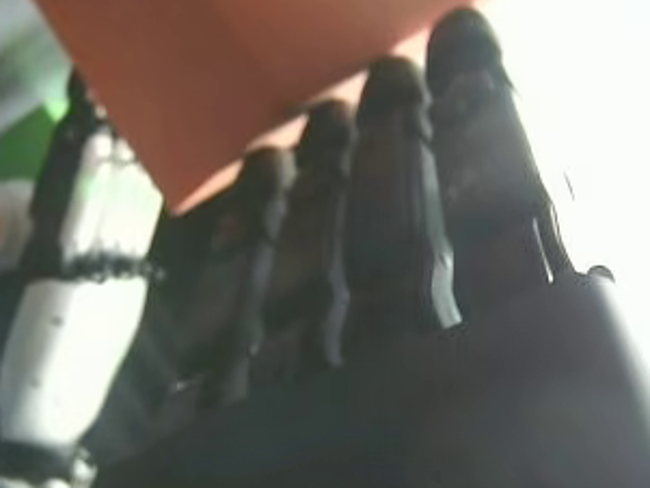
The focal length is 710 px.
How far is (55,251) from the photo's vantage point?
324 mm

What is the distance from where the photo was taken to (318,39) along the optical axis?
7.46 inches

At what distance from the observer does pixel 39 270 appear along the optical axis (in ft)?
1.065

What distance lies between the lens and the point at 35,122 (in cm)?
41.2
